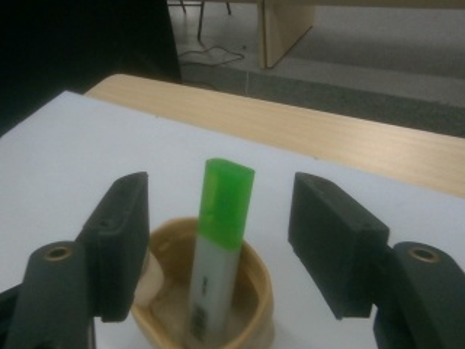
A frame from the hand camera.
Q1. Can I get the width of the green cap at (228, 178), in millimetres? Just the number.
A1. 21

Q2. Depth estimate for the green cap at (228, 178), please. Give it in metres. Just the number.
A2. 0.145

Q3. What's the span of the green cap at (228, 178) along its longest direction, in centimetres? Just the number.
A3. 3.9

